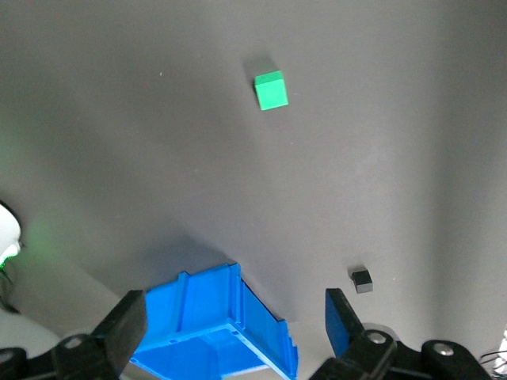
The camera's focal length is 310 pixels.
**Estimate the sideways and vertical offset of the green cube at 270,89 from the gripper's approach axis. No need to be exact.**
right: 3 centimetres and up: 17 centimetres

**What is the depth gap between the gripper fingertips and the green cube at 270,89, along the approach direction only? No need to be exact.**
24 centimetres

